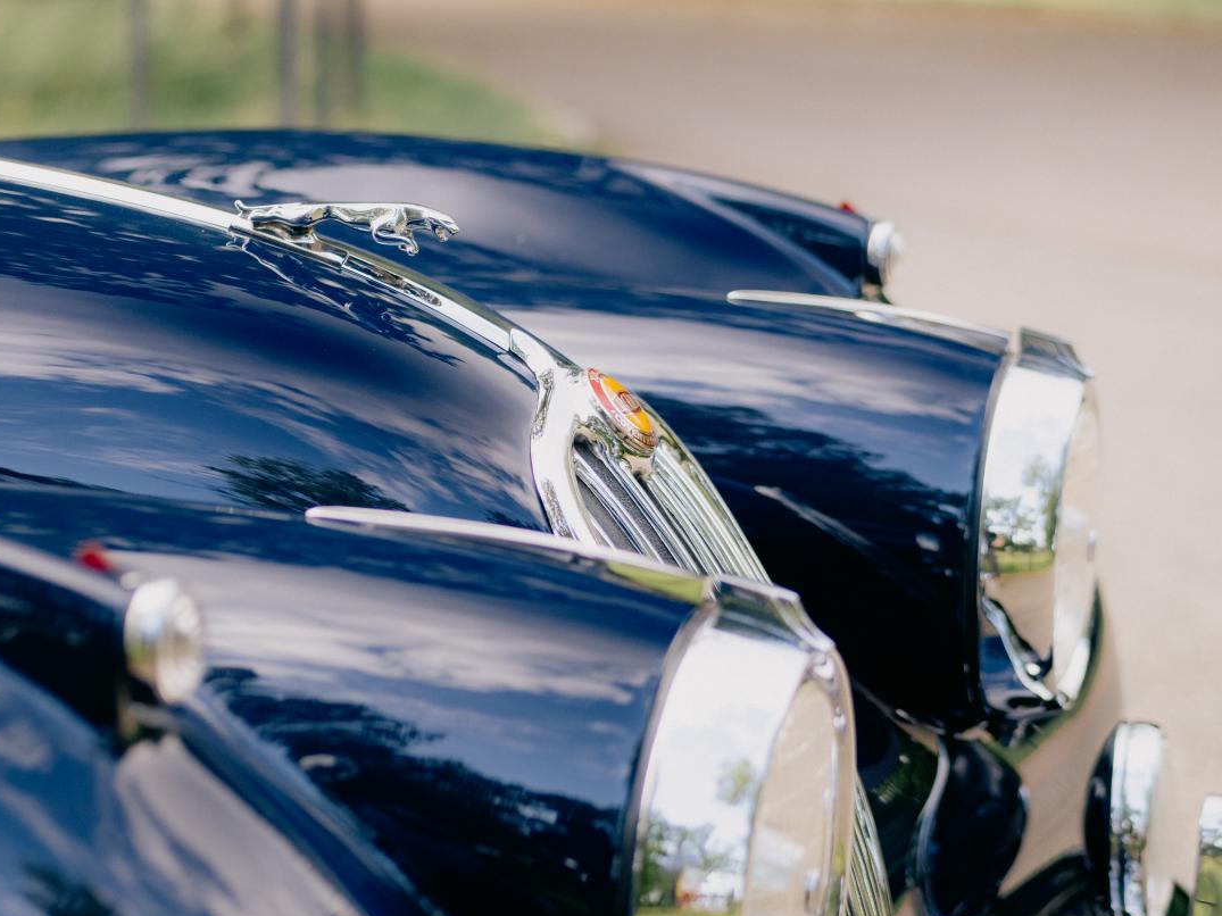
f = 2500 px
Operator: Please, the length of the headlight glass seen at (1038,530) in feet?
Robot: 0.7 ft
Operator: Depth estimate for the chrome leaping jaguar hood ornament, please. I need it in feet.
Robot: 4.6 ft
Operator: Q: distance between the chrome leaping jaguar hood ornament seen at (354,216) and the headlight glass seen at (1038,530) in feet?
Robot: 1.4 ft
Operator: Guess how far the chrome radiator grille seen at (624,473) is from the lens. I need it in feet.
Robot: 4.4 ft
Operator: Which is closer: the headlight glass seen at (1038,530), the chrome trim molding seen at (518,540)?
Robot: the chrome trim molding
